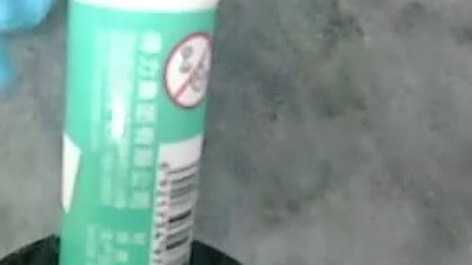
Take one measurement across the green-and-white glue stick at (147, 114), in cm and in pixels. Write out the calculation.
Physical span: about 2.1 cm
Edge pixels: (63, 110), (203, 117)
Apparent span = sqrt((203 - 63)^2 + (117 - 110)^2) = 140 px
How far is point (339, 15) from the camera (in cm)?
13.0
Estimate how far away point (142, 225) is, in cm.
11.0
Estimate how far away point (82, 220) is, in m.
0.112
